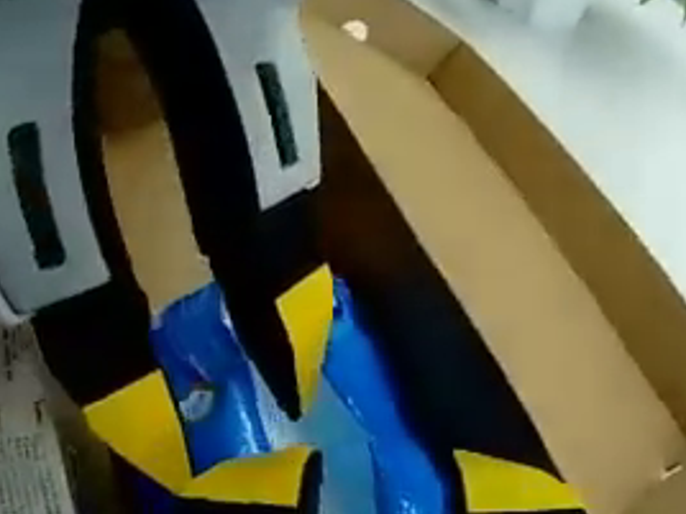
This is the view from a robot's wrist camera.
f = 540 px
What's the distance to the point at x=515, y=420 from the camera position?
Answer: Around 13.8 cm.
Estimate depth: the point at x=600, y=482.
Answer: I'd say 13.2 cm.
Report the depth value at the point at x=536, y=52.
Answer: I'd estimate 48.9 cm.
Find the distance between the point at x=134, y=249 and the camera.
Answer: 24.8 cm from the camera.
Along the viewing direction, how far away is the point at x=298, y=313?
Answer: 14.0 cm from the camera.
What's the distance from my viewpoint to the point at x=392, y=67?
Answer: About 32.0 cm.
